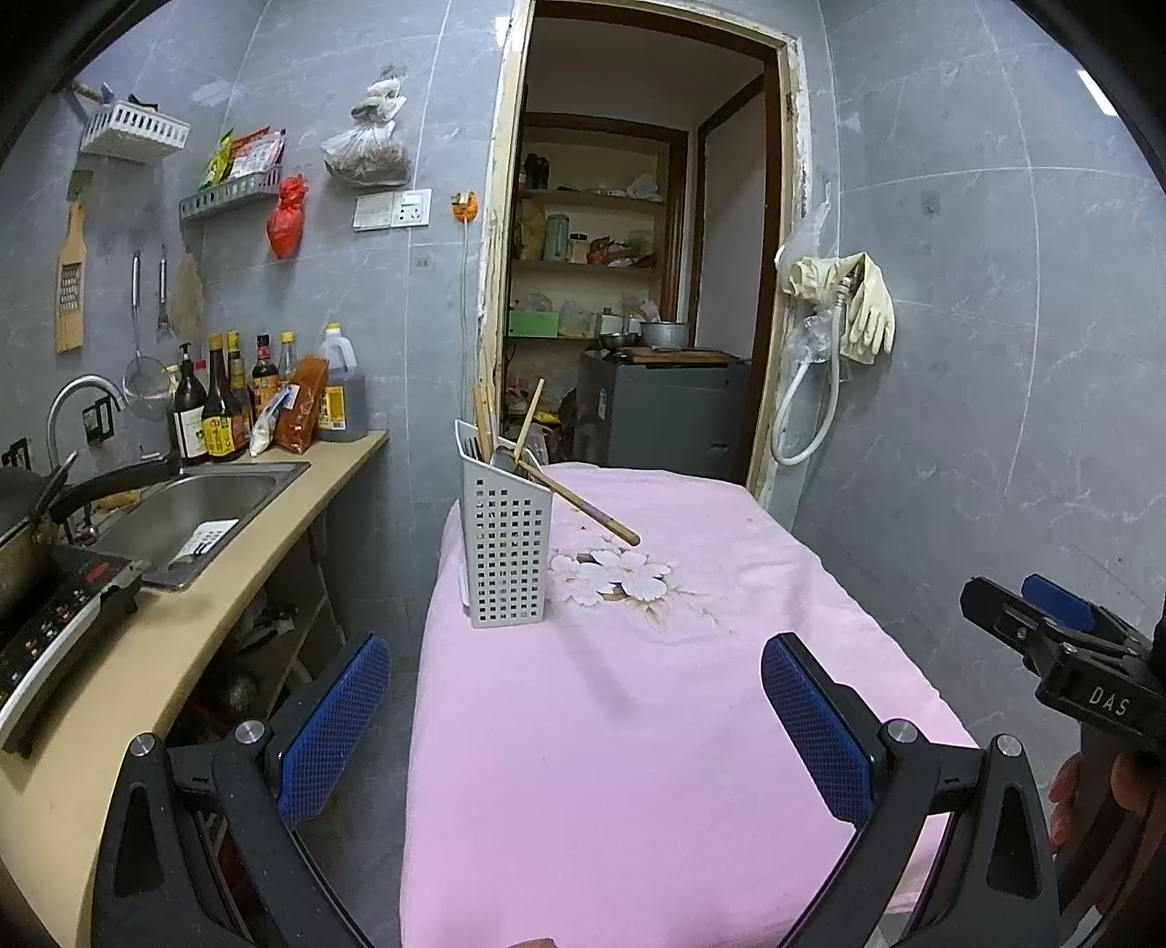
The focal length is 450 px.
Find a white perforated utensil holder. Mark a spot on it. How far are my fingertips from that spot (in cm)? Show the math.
Where the fingertips would meet: pixel (575, 625), depth ≈ 13.1 cm
White perforated utensil holder: pixel (503, 508), depth ≈ 35.4 cm
Ahead = object depth - fingertip depth = 35.4 - 13.1 = 22.3 cm
Right of the fingertips ≈ -5.7 cm
Down from the fingertips ≈ -3.4 cm
Distance = sqrt(ahead^2 + right^2 + down^2) = sqrt(22.3^2 + (-5.7)^2 + (-3.4)^2) = 23.3 cm
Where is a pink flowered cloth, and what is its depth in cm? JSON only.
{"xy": [609, 785], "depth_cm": 25.7}
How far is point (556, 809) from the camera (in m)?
0.24
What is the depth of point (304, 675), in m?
1.01
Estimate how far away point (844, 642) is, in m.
0.39
